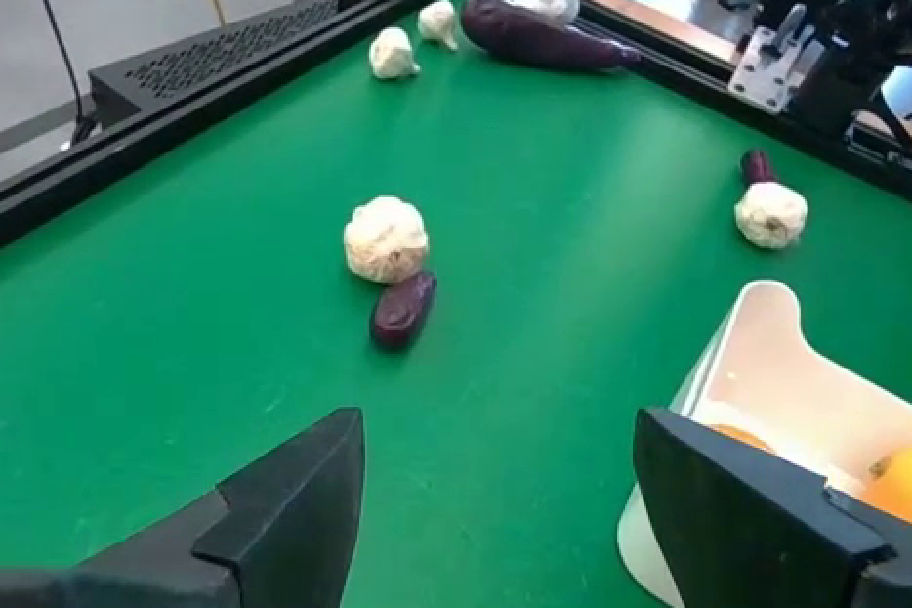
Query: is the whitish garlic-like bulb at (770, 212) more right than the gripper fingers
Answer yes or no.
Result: yes
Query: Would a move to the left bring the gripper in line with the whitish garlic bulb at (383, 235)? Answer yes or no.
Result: yes
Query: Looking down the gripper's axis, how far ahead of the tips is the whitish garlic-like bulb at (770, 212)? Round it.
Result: 34 centimetres
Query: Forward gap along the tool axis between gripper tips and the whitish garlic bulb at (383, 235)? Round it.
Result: 23 centimetres
